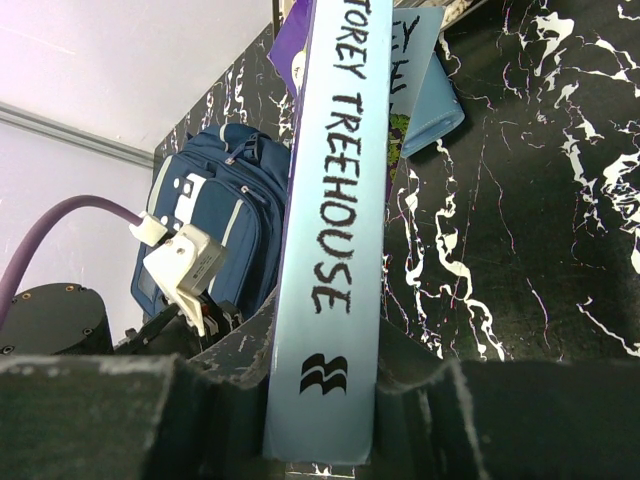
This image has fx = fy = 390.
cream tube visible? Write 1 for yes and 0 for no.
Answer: 0
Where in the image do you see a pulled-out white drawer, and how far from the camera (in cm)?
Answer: I don't see a pulled-out white drawer.
